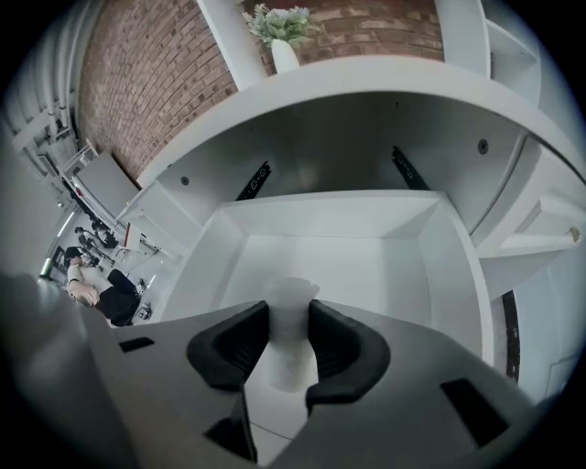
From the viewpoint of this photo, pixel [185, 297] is 0.16 m away.
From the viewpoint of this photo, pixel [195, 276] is 0.17 m away.
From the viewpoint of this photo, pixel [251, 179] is 0.33 m away.
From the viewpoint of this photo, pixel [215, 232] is 0.21 m away.
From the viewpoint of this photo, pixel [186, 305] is 0.15 m away.
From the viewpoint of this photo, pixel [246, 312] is 0.08 m away.
